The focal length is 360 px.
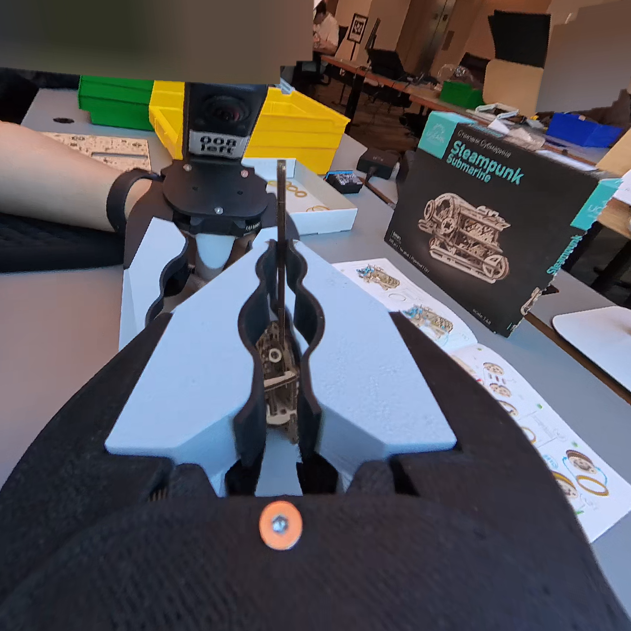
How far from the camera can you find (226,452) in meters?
0.073

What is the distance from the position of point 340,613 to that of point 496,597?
19 mm

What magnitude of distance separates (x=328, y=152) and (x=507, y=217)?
36.3 cm

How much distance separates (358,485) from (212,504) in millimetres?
23

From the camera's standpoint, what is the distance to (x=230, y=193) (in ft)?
0.785

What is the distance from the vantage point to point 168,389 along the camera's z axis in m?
0.075

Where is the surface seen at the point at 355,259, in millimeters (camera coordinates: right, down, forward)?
(49, -75, 453)

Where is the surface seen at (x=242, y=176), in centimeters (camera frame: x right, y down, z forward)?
(-5.3, -10.3, 25.0)

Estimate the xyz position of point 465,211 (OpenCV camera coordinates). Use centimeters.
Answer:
(16.0, -11.6, 39.2)

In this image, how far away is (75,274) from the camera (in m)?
0.320

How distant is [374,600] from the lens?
4.9 cm

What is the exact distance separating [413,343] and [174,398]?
0.055m

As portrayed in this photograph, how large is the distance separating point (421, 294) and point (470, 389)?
0.356 meters

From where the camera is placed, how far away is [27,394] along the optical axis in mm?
231

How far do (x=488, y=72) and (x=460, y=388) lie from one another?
244.0 cm

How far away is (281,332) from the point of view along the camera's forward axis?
207 millimetres

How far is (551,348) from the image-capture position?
405mm

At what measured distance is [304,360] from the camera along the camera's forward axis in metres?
0.083
